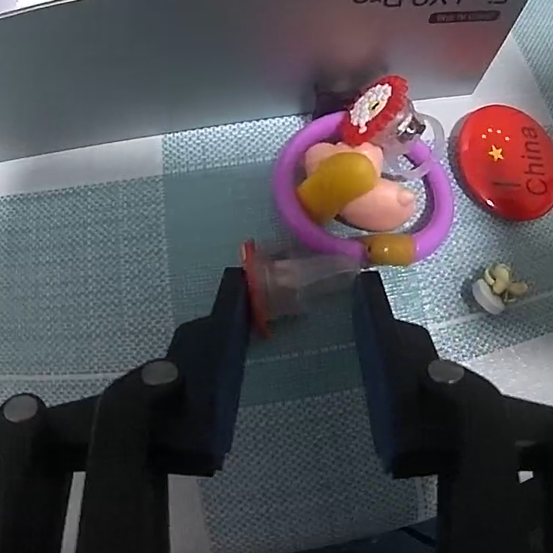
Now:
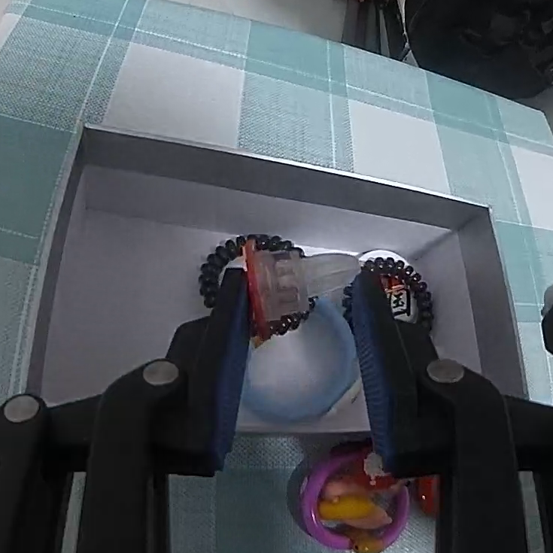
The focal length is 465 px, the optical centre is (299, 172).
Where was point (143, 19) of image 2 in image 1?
out of view
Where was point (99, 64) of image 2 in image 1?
out of view
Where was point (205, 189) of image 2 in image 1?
out of view
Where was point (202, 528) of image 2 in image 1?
[154, 262]
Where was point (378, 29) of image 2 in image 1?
out of view
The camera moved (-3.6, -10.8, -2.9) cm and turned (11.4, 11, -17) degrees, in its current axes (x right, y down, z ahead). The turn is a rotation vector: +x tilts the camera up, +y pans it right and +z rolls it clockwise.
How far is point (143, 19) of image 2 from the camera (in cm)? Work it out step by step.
Match in image 1: out of view, so can't triangulate
Estimated depth ~ 27.3 cm
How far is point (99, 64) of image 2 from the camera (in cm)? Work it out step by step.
Match in image 1: out of view, so can't triangulate
Estimated depth ~ 24.1 cm
